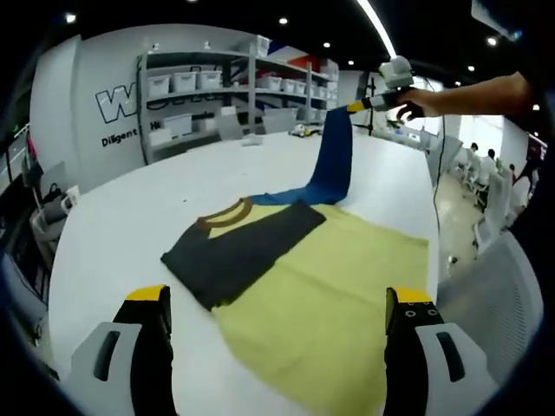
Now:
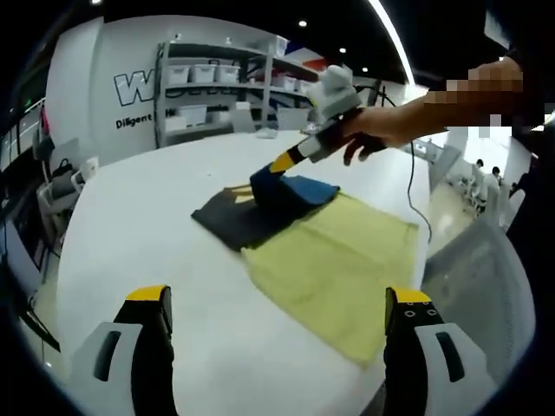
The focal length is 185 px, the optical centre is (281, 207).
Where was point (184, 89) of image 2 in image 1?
[166, 100]
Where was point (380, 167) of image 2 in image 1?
[376, 167]
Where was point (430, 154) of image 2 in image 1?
[424, 142]
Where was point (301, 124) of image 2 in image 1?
[289, 124]
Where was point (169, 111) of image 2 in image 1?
[154, 124]
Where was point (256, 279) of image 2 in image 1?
[229, 344]
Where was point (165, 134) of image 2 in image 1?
[151, 149]
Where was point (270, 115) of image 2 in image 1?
[257, 118]
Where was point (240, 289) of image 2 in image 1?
[213, 356]
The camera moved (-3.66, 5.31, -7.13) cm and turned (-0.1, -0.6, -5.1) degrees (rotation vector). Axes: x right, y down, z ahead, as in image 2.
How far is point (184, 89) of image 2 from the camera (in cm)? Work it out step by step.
Same point in image 1: (166, 100)
Lens distortion: too large to triangulate
Depth by eye ~ 194.3 cm
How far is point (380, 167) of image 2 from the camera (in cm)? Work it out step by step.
Same point in image 1: (376, 167)
Lens distortion: too large to triangulate
Depth by eye ~ 79.9 cm
